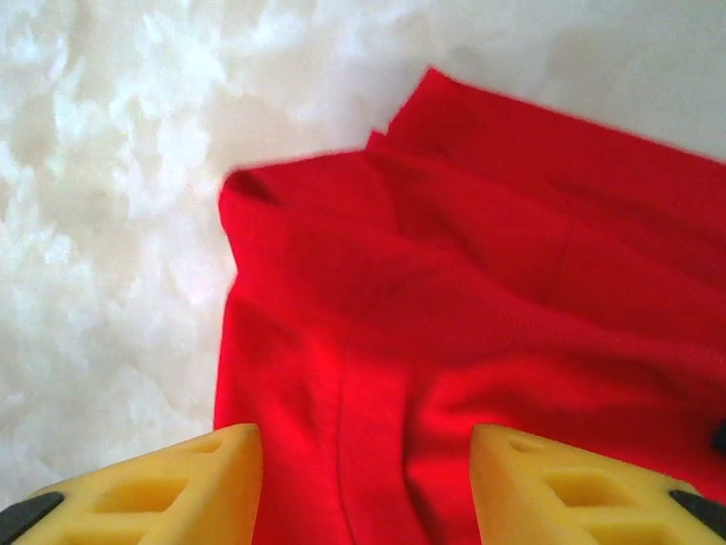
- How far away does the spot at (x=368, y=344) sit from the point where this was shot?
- 5.7 in
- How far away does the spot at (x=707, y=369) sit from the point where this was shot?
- 4.2 in
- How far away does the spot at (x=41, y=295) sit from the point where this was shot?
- 8.6 in
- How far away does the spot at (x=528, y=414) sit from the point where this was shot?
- 5.0 in
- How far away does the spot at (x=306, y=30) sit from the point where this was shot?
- 6.1 in
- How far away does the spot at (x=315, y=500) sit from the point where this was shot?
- 6.0 in
